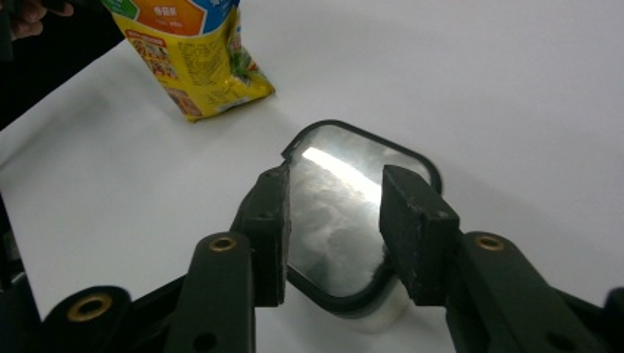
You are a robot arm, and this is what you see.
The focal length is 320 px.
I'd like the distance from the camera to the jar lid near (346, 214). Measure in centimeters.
13.7 centimeters
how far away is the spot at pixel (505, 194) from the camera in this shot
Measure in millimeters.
200 millimeters
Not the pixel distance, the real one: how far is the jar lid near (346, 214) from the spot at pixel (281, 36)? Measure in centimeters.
29.3 centimeters
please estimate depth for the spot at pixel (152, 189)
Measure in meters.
0.296 meters
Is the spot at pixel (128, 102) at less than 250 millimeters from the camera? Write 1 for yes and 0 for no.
0
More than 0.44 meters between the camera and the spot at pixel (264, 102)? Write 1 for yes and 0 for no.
0
